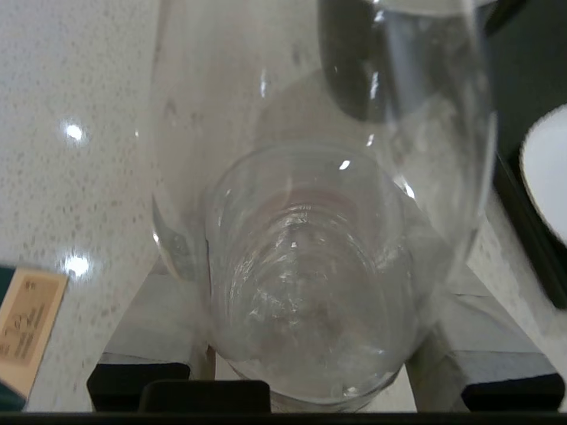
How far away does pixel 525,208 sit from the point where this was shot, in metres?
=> about 0.210 m
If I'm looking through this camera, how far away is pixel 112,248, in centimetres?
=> about 22.0 cm
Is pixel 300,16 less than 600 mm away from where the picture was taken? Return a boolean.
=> true
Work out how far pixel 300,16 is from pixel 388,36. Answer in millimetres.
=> about 66 mm
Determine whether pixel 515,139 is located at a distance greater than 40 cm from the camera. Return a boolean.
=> false
